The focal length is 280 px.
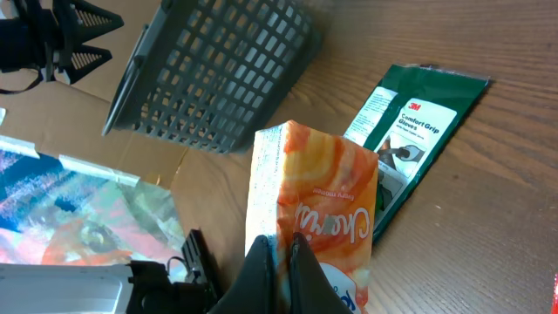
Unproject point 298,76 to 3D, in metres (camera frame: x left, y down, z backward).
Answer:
(-0.045, -0.162, -0.577)

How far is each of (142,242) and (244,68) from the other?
85.2 centimetres

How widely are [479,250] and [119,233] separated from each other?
1.075 m

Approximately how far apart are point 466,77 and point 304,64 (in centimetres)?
31.5

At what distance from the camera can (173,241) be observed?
111.6 cm

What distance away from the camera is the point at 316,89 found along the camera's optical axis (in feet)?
1.728

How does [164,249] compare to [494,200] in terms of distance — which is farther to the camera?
[164,249]

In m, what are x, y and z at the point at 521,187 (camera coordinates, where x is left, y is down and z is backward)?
(-0.213, 0.028, -0.244)

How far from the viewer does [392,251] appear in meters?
0.312

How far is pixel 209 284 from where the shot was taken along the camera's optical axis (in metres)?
0.533

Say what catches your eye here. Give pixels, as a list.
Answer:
- pack [318,209]

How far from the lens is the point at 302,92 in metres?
0.559

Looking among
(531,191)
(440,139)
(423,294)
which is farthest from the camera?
(440,139)

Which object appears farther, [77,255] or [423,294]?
[77,255]

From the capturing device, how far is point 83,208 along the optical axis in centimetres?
91.7

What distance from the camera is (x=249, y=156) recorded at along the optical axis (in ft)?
2.085

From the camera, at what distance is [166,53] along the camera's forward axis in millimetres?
444

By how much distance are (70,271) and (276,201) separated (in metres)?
0.444
